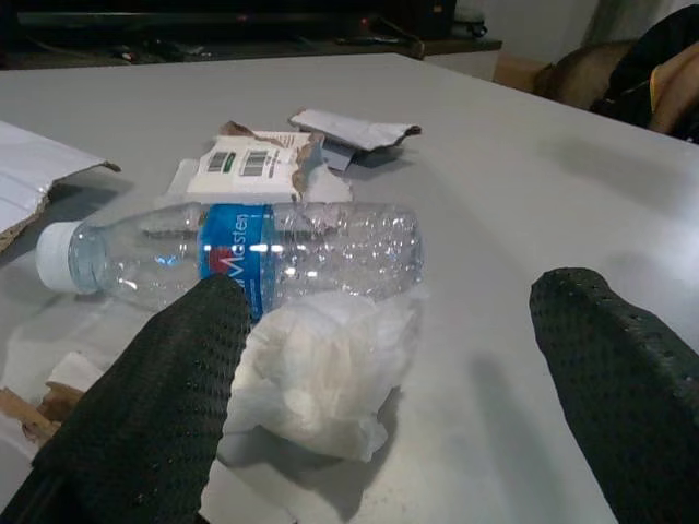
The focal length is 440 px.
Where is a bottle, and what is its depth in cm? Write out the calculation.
Position in the image: (285, 251)
Edge pixels: (36, 262), (422, 262)
Span in the image = 422 − 36 = 386 px
Real span ≈ 16.0 cm
Distance from the camera = focal length × real span ÷ span in the image = 440 × 16.0 ÷ 386 = 18.2 cm
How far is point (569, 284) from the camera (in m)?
0.086
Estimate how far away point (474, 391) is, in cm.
17.7
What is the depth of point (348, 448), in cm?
14.1
